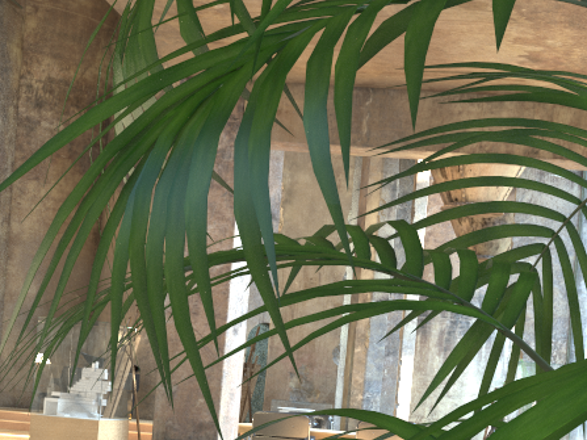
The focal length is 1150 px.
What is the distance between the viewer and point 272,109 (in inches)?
25.4

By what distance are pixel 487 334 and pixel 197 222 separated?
0.77 meters

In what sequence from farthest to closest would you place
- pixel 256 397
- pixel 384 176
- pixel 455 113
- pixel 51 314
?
1. pixel 256 397
2. pixel 384 176
3. pixel 455 113
4. pixel 51 314

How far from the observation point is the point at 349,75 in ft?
2.06

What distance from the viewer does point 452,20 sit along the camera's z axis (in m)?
8.68

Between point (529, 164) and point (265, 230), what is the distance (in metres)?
0.63

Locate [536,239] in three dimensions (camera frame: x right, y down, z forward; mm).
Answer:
(3466, 256, 16530)

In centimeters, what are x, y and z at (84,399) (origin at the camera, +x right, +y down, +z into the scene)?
(-433, 372, 2423)

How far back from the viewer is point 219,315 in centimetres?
1060

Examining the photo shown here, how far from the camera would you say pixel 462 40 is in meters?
9.08

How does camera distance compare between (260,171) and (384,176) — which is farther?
(384,176)

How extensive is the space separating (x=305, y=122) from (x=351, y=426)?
1602 centimetres

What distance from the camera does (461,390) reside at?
76.3ft

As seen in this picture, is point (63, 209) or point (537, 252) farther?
point (537, 252)

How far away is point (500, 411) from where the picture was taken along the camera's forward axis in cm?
42

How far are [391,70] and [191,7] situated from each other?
372 inches

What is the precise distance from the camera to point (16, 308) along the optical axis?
2.34ft

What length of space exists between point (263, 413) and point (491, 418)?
12201 millimetres

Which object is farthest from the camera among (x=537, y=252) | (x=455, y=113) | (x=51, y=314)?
(x=455, y=113)

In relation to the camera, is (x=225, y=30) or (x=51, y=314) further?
(x=225, y=30)

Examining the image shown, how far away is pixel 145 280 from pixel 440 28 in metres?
8.41

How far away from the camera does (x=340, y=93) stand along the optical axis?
0.62 metres

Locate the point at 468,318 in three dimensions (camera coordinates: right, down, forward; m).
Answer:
(3.55, 1.96, 23.46)
